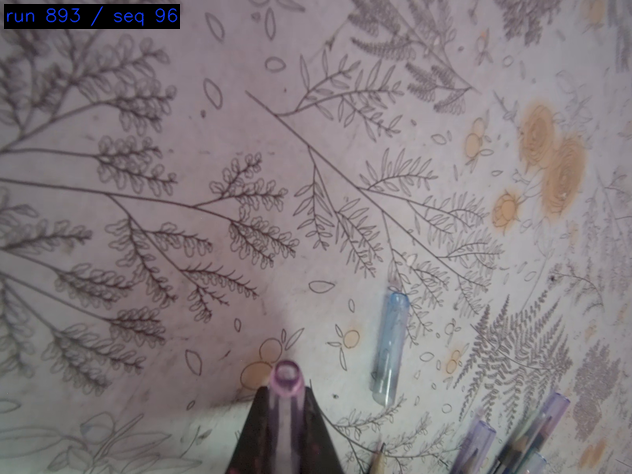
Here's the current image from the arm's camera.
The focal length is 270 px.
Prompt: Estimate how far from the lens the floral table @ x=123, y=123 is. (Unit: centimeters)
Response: 6.0

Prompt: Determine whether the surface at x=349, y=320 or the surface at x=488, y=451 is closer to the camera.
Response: surface at x=349, y=320

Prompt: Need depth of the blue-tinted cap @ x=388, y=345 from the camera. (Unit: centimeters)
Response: 11.7

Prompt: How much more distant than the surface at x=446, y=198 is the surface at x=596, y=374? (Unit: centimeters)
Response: 14.7

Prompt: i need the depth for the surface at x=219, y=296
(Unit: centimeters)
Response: 7.9

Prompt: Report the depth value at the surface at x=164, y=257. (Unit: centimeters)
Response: 6.9

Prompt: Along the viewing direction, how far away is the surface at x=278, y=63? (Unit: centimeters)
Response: 7.7

